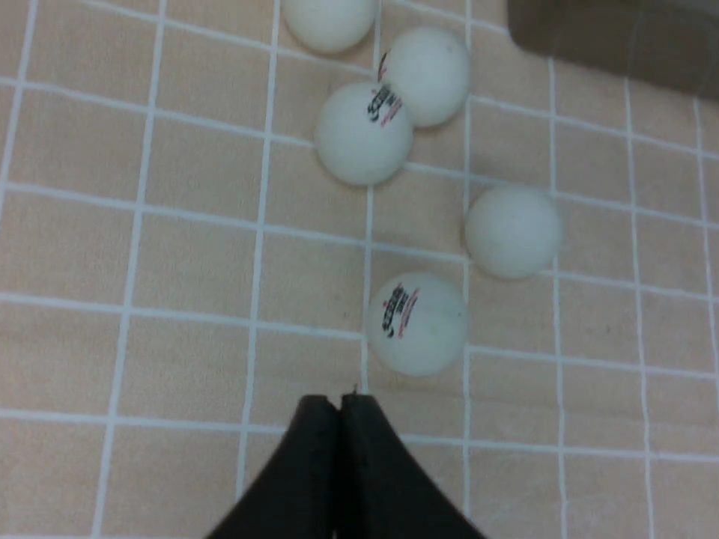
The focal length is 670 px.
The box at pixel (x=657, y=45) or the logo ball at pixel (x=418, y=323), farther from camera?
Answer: box
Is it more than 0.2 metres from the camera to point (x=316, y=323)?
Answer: Yes
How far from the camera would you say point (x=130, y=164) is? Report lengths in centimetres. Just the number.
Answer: 25.1
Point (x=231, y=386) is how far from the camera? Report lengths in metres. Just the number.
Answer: 0.246
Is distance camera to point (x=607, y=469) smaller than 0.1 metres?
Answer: No
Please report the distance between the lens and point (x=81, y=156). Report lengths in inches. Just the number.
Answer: 9.6
